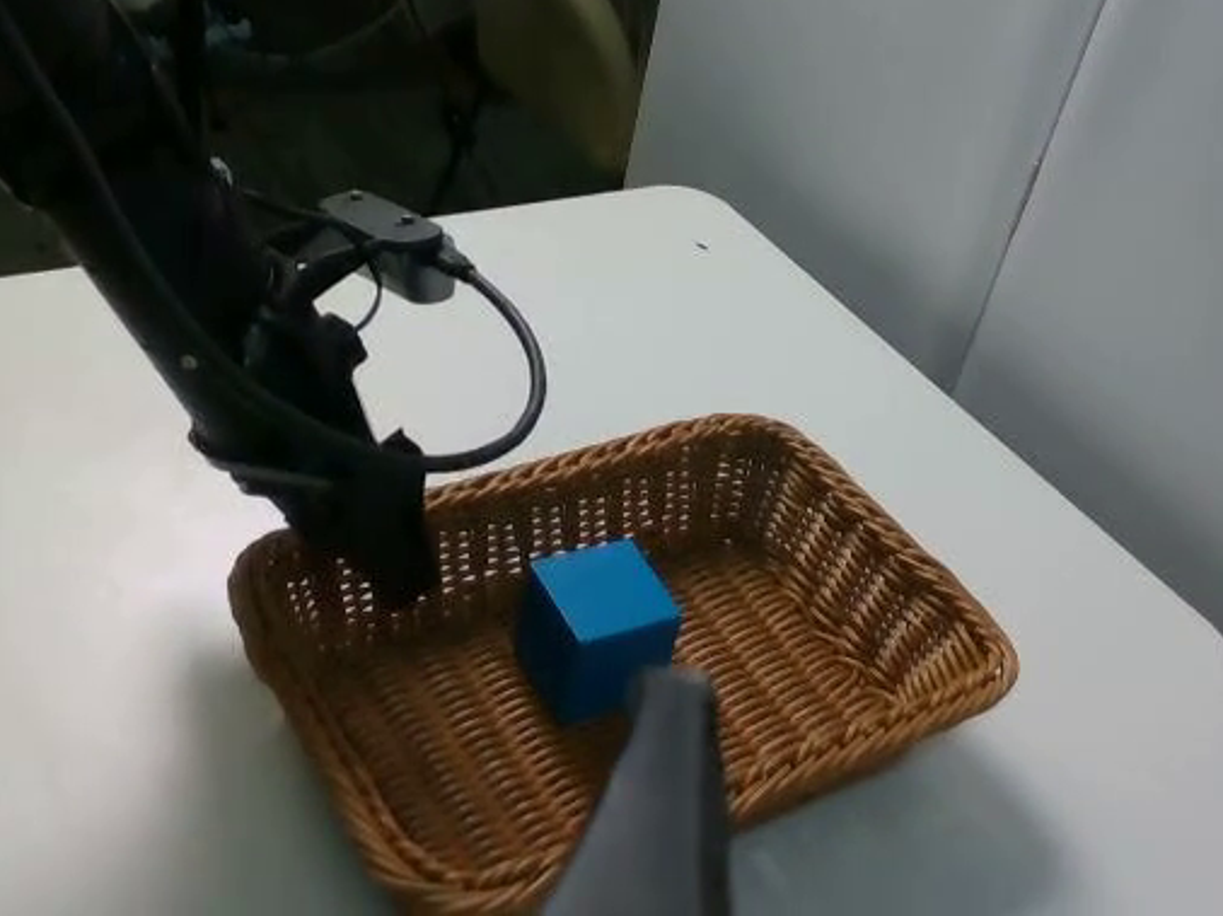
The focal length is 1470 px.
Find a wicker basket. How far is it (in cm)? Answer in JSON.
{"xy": [789, 482], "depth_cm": 72.4}
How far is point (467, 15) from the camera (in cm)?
227.5
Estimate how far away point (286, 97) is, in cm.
278.0
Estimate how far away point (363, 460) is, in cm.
53.6
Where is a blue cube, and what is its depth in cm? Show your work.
Pixel: (603, 624)
Edges: (521, 661), (668, 588)
Apparent span = sqrt((668 - 521)^2 + (661 - 588)^2) = 164 px
True span: about 7.3 cm
Distance from the camera = focal length * true span / apparent span = 1470 * 7.3 / 164 = 65.4 cm
